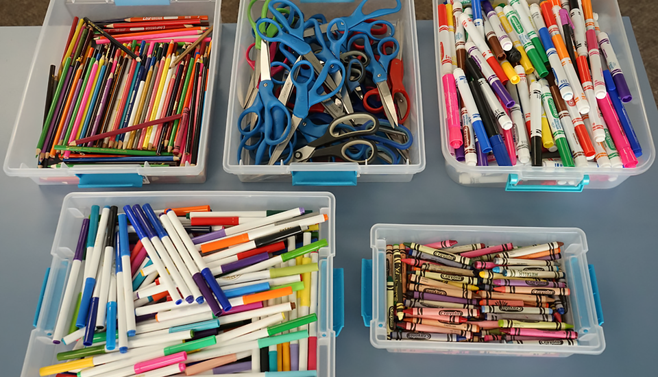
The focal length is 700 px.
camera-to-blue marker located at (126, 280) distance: 781 mm.
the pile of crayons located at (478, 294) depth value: 800 mm.
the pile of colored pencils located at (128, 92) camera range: 926 mm.
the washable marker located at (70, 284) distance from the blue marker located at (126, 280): 62 mm.
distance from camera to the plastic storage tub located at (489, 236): 837 mm.
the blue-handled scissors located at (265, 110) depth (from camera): 866 mm.
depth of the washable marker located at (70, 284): 780 mm.
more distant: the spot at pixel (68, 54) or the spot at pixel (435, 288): The spot at pixel (68, 54).
